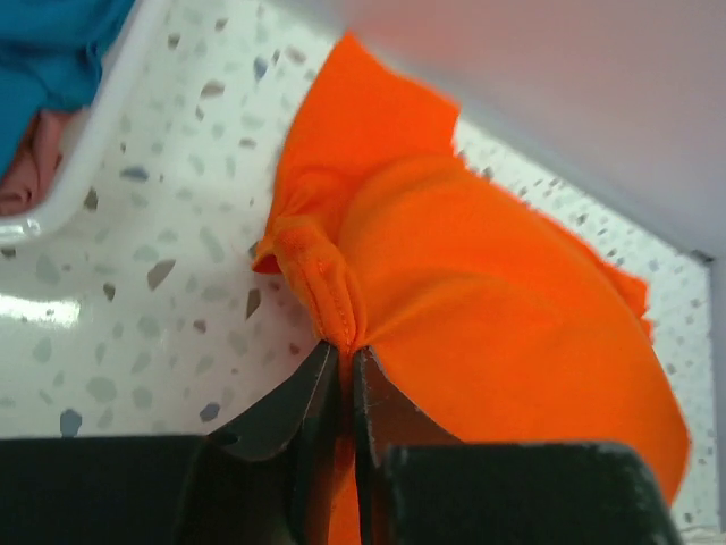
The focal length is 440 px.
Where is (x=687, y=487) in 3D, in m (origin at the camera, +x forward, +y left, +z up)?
(0.622, -0.452, -0.300)

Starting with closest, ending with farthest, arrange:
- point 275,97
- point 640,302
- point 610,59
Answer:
point 275,97 < point 610,59 < point 640,302

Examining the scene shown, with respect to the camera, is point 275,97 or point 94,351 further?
point 275,97

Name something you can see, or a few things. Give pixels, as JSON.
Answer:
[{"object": "orange t-shirt", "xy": [477, 295]}]

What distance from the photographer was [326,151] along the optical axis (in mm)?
416

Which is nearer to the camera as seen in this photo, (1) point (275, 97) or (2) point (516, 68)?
(1) point (275, 97)

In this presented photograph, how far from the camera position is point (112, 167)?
1.082ft

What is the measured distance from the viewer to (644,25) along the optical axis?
15.86 inches

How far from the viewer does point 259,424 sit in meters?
0.080

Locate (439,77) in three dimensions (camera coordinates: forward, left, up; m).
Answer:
(0.510, -0.080, 0.230)

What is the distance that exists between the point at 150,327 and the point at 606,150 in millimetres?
575

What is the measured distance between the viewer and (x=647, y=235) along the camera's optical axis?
0.691 metres

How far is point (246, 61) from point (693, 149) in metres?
0.537

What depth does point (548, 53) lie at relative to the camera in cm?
45.2

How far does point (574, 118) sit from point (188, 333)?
0.494 m

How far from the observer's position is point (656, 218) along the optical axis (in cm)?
71.3

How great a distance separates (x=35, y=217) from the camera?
0.684 ft

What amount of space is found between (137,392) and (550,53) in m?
0.490
